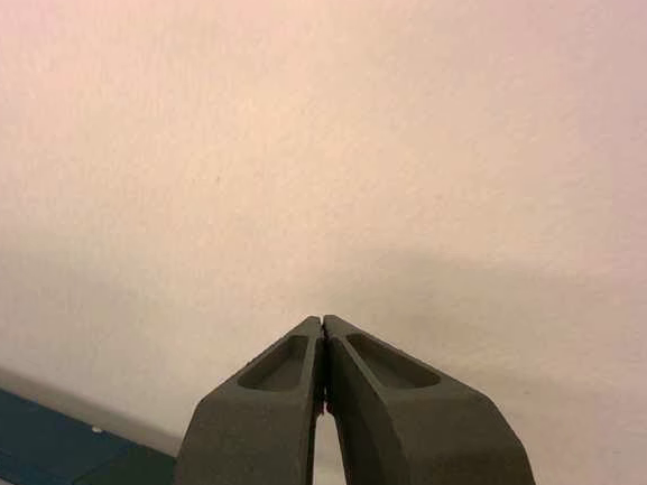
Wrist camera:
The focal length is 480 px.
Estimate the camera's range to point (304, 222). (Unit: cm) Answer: Approx. 31.5 cm.
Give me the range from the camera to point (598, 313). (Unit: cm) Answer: Approx. 29.9 cm.
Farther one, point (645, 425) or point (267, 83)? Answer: Point (267, 83).
